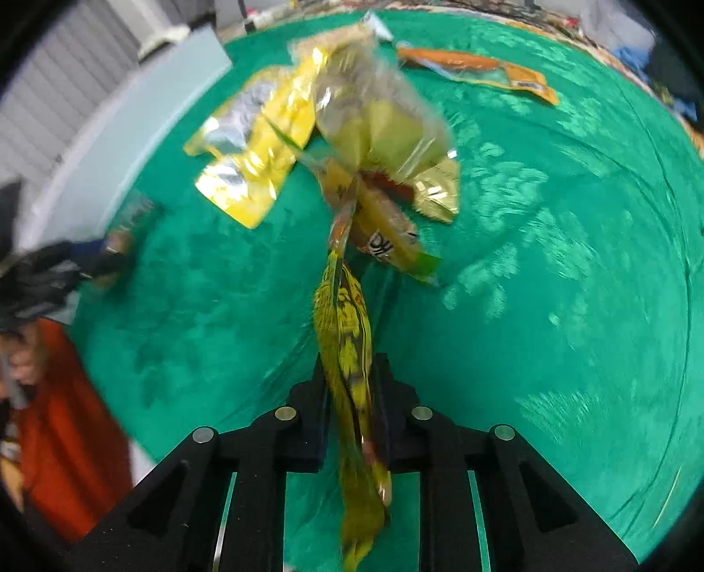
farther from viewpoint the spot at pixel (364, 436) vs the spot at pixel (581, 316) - The spot at pixel (581, 316)
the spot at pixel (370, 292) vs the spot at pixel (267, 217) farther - The spot at pixel (267, 217)
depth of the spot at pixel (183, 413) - 14.0 centimetres
